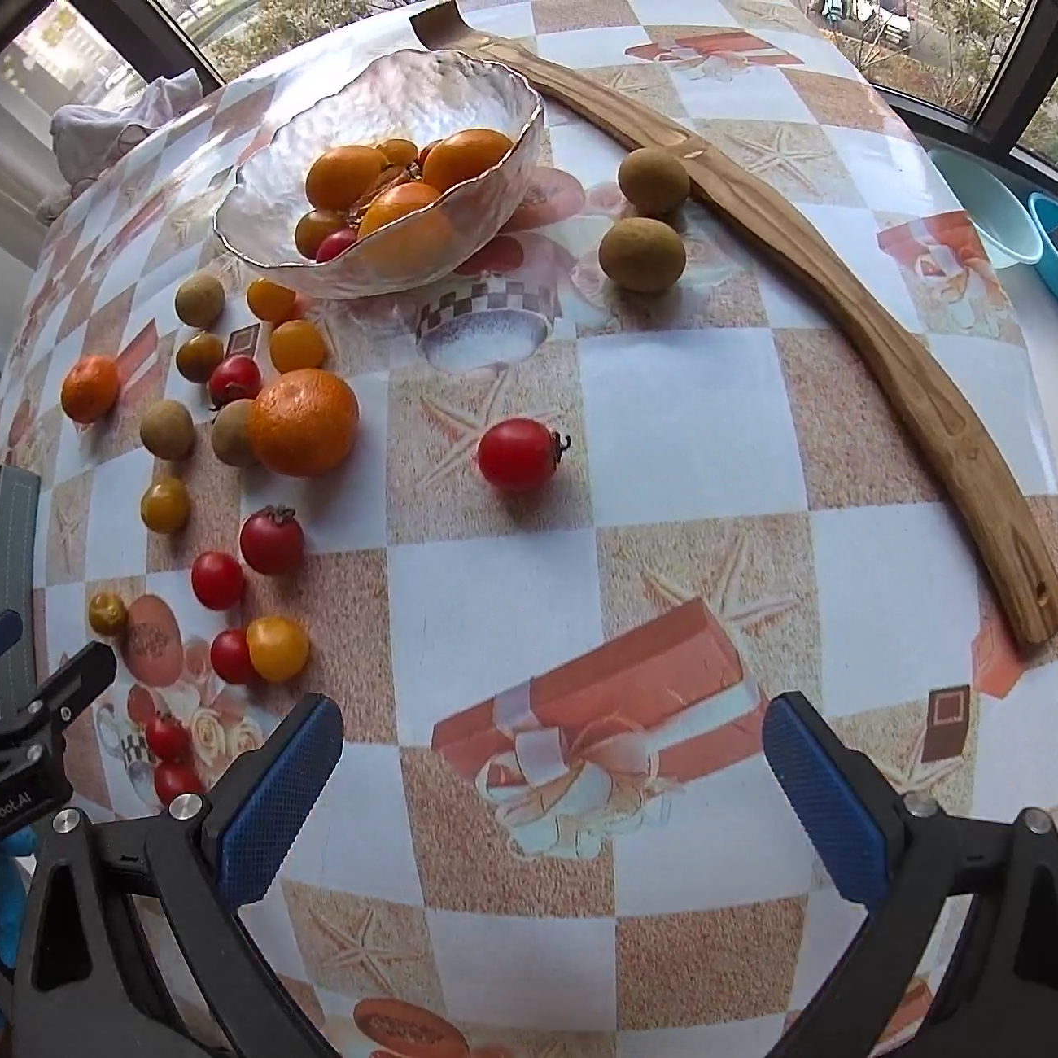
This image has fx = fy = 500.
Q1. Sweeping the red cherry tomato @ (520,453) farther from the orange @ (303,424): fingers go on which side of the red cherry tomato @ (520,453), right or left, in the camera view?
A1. left

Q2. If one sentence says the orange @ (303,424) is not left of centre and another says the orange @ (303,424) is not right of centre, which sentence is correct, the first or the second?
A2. the second

